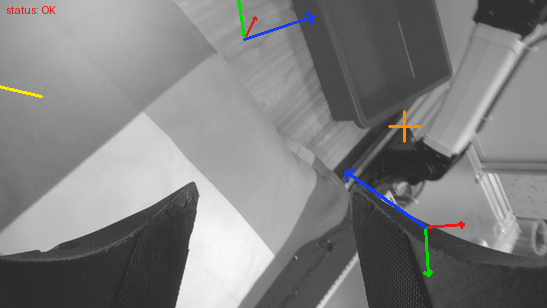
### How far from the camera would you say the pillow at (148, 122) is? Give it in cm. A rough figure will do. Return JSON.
{"result_cm": 24}

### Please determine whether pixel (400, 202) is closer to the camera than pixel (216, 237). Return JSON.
{"result": false}

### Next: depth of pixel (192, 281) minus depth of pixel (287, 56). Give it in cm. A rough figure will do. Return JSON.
{"result_cm": -23}

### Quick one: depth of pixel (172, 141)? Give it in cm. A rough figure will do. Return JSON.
{"result_cm": 25}

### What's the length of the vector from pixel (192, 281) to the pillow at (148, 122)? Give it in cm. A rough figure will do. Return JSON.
{"result_cm": 14}

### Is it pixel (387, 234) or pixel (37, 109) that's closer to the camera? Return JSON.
{"result": "pixel (387, 234)"}

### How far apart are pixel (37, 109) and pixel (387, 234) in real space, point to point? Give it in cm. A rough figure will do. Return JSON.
{"result_cm": 23}

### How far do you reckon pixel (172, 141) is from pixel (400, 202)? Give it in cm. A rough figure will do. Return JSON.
{"result_cm": 52}

